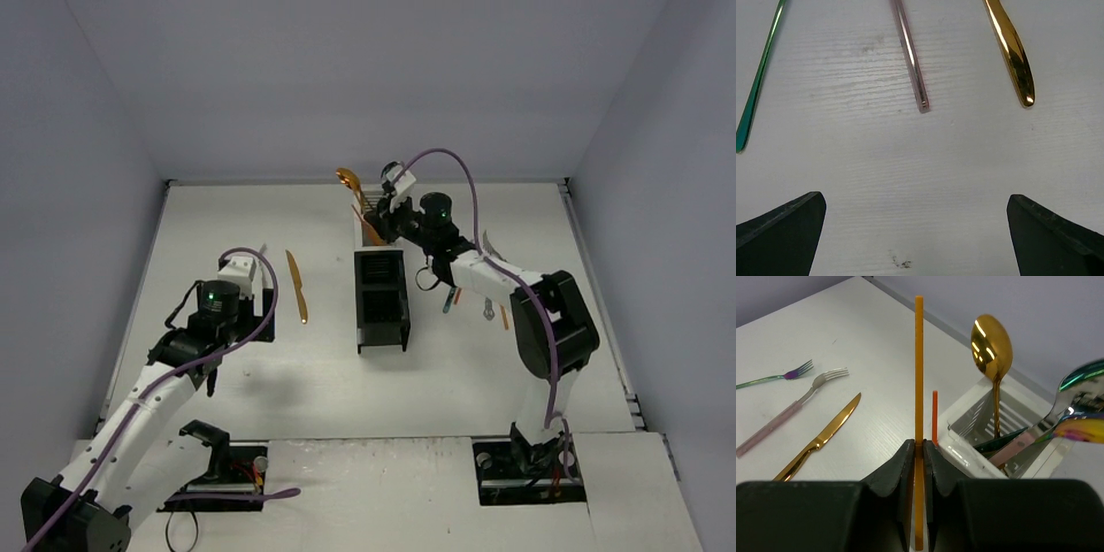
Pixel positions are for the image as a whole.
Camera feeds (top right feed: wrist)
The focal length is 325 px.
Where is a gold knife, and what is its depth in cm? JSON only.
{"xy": [1005, 34], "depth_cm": 26.8}
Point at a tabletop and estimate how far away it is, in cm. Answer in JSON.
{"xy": [914, 158], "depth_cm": 27.2}
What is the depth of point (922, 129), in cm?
27.2
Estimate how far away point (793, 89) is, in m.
0.27
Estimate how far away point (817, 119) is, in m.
0.27
